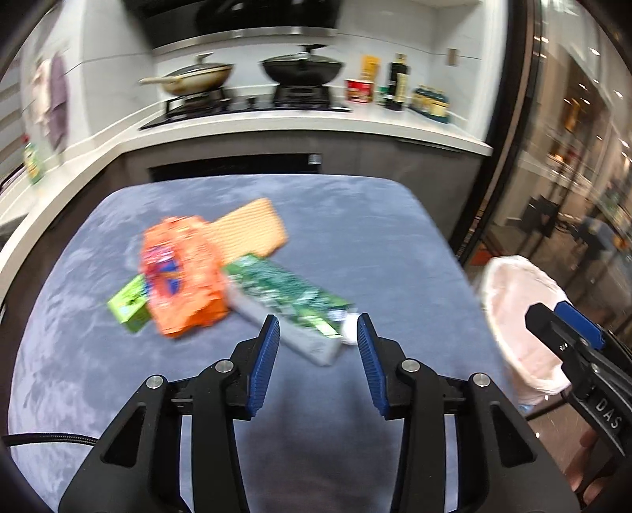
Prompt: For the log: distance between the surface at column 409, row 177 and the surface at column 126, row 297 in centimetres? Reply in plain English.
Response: ~84.4 centimeters

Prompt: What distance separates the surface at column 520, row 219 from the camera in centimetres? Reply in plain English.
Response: 171.1 centimeters, roughly.

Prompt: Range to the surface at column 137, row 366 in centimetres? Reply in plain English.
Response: It's roughly 17.5 centimeters from the lens.

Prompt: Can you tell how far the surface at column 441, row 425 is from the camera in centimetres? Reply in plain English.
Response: About 4.8 centimeters from the camera.

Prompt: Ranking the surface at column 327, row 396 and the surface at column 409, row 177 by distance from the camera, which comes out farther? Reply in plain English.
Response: The surface at column 409, row 177 is further.

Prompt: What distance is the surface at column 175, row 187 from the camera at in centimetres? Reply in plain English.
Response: Close to 41.4 centimeters.

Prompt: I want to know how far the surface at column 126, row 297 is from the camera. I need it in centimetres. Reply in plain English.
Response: The camera is 19.8 centimeters from the surface at column 126, row 297.

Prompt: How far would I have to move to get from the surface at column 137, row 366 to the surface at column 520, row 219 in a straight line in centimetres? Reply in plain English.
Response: Roughly 267.5 centimeters.

